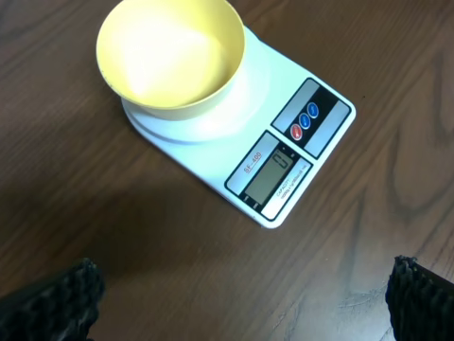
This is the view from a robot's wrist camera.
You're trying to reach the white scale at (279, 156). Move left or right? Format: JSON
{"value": "right"}
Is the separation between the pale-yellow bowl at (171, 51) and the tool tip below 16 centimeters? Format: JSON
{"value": false}
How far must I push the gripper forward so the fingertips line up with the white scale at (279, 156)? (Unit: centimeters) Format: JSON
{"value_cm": 19.1}
